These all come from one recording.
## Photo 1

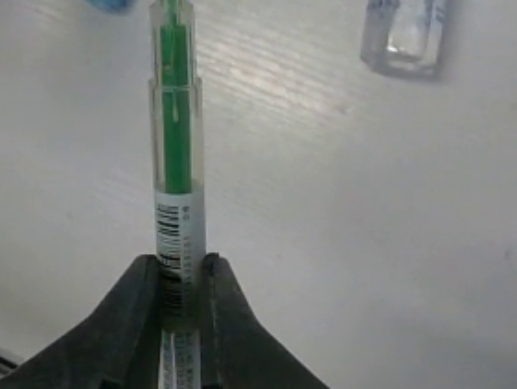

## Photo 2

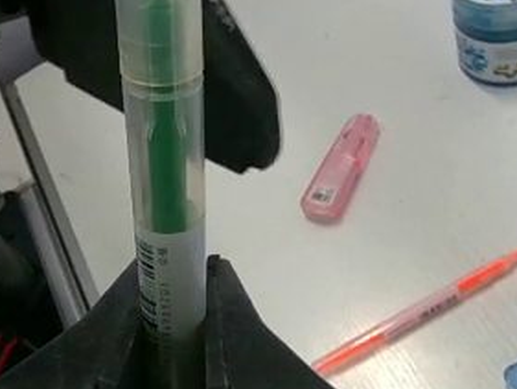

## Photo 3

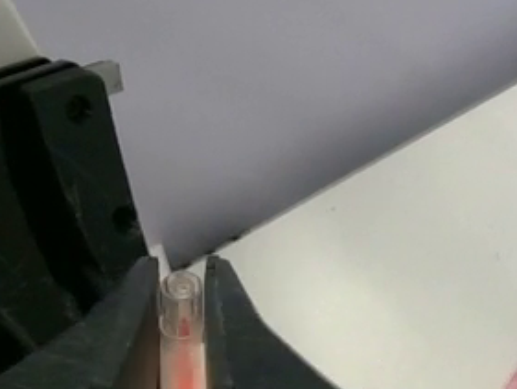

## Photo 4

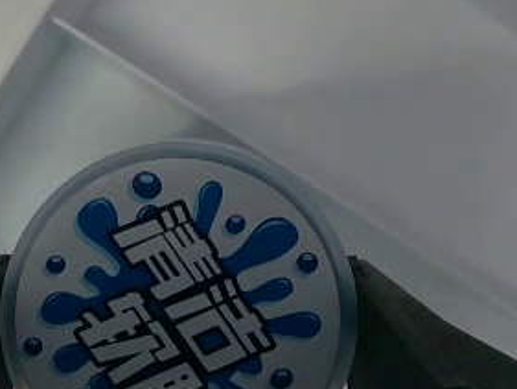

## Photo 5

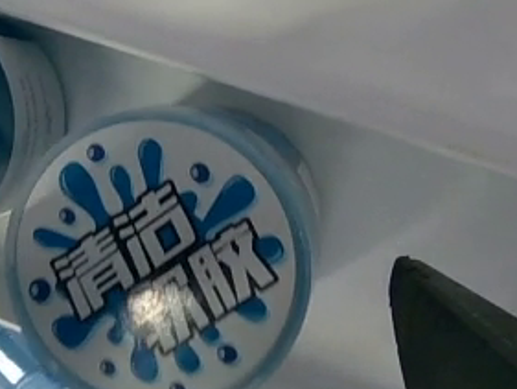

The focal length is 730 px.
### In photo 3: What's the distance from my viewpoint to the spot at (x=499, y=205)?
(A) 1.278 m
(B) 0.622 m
(B) 0.622 m

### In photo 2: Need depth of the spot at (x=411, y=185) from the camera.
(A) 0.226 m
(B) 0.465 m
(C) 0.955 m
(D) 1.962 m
(B) 0.465 m

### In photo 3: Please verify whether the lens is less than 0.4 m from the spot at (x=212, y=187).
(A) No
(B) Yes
(A) No

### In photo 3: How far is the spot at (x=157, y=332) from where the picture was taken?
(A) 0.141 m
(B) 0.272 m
(A) 0.141 m

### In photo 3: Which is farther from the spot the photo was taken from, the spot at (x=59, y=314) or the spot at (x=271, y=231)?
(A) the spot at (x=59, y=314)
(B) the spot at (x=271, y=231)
(B) the spot at (x=271, y=231)

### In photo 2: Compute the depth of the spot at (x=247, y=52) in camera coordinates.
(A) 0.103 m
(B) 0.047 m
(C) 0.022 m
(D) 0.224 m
(A) 0.103 m

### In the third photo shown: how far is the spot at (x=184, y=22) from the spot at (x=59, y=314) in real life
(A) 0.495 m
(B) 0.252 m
(A) 0.495 m

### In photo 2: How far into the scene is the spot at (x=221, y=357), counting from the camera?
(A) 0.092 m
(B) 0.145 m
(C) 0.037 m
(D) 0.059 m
(A) 0.092 m

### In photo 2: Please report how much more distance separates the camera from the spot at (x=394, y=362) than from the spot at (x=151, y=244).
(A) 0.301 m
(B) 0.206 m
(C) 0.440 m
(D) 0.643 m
(A) 0.301 m

